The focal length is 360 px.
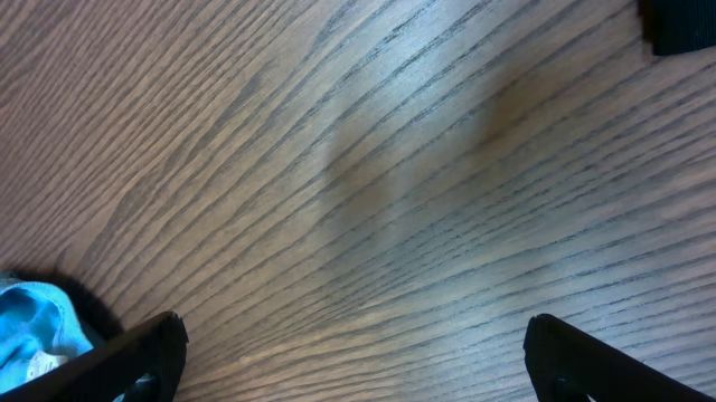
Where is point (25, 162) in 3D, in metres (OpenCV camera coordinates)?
(-0.202, -0.023, 0.220)

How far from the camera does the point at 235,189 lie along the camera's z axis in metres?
0.183

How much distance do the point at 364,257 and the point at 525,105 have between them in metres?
0.095

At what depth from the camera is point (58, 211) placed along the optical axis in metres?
0.227

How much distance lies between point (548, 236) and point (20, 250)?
33.1cm

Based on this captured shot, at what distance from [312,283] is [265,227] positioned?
38 millimetres

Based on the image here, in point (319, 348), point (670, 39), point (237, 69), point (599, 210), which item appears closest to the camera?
point (670, 39)

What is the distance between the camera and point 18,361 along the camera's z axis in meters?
0.251

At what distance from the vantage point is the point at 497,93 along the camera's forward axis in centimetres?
13.4

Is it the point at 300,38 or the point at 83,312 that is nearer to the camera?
the point at 300,38

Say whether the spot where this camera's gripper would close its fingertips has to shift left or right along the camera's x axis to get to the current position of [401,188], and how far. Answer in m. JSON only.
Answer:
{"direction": "right", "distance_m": 0.020}

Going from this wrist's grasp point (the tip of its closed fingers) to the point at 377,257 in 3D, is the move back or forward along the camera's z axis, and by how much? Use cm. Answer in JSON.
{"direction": "forward", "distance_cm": 7.8}

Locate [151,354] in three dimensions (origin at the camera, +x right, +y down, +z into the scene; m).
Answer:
(-0.045, 0.034, 0.080)

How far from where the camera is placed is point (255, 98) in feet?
0.534

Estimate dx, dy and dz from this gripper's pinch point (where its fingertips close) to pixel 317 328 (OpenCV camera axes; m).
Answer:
(-0.020, 0.036, 0.104)

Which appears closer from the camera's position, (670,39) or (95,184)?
(670,39)

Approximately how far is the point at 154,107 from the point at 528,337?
0.187 m

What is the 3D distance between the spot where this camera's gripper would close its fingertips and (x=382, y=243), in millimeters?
78

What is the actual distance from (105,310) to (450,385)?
9.08 inches

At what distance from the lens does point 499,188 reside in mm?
146

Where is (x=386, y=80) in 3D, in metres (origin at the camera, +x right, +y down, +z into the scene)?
(0.013, -0.047, 0.144)

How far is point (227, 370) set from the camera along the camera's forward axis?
0.764 ft

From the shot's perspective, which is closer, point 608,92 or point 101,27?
point 608,92

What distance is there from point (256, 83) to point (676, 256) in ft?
0.598

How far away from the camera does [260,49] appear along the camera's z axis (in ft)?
0.506

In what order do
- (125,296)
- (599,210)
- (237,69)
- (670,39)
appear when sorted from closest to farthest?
1. (670,39)
2. (599,210)
3. (237,69)
4. (125,296)

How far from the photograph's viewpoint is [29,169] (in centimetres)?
22.1
